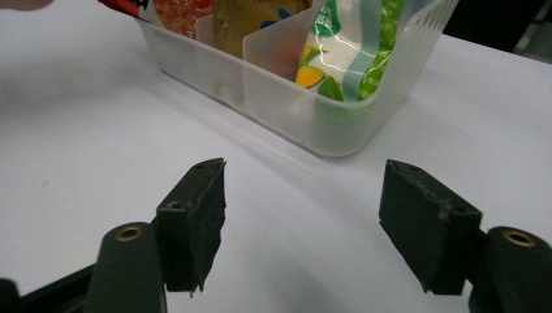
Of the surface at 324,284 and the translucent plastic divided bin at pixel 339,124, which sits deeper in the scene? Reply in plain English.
The translucent plastic divided bin at pixel 339,124, it's more distant.
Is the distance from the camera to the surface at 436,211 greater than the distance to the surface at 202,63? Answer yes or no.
no
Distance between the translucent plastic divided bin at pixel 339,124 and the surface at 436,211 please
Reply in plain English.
approx 9.6cm
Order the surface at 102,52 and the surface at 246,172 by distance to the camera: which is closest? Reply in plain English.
Looks like the surface at 246,172.
